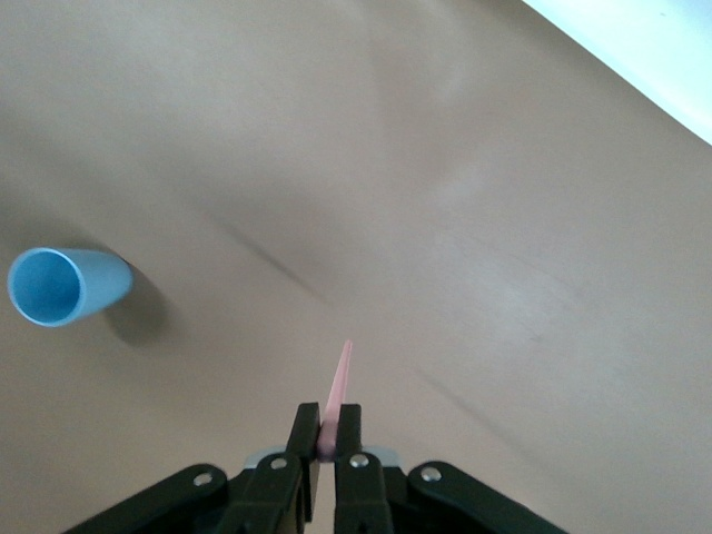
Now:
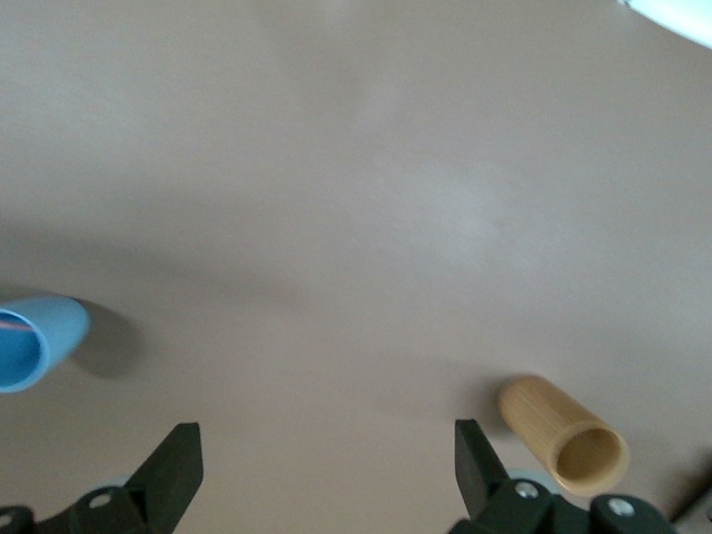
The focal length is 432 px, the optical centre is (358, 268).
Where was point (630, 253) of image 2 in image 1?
[670, 420]
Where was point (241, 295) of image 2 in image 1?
[269, 313]
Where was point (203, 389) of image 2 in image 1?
[202, 385]
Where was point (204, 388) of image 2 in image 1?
[203, 385]
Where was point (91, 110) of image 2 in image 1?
[204, 108]
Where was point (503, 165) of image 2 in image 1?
[562, 283]
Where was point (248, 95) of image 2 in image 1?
[342, 138]
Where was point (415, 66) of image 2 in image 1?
[506, 161]
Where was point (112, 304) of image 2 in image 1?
[156, 278]
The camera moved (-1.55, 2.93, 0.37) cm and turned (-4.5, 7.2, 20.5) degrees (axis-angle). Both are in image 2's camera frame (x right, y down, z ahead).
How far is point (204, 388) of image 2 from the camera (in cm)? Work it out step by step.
Match in image 1: (203, 385)
Lens distortion: small
Without the rotation = (203, 385) rotated by (4.5, -7.2, -20.5) degrees = (191, 412)
Parallax in y = 412 - 388 = 24 px
Pixels from centre = 412 - 268 = 144 px
Depth = (focal length · move down - pixels from centre · move ahead) / parallax = (432 · 2.93 - 144 · 0.37) / 24 = (1265.76 - 53.28) / 24 = 1212.48 / 24 = 50.5 cm
